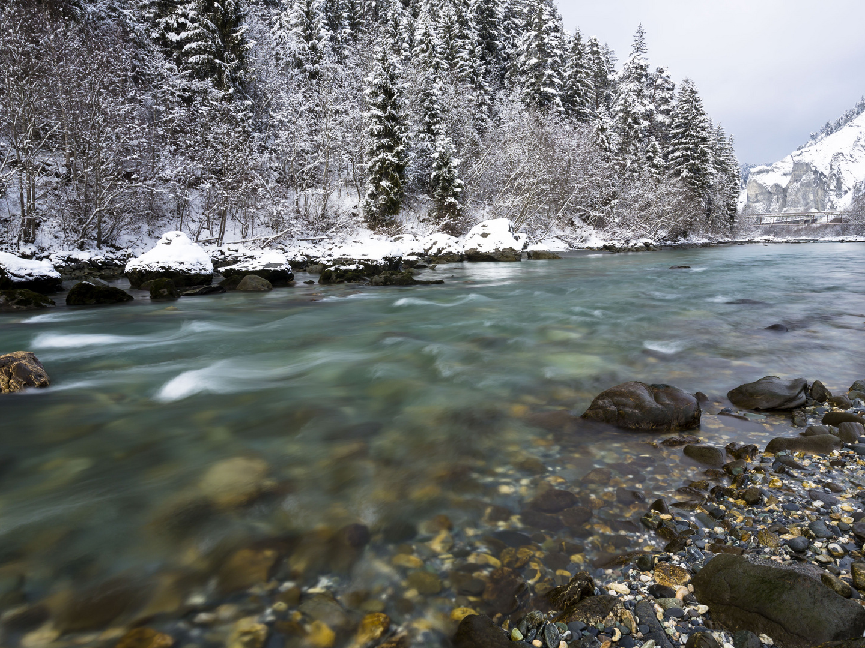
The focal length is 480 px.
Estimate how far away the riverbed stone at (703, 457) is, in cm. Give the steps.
Edges: (684, 447), (724, 462)
True size ≈ 30.1 cm
Size in the image = √((724 − 684)² + (462 − 447)²) = 43 px
Depth = focal length × true size / size in the image = 480 × 30.1 / 43 = 336.0 cm
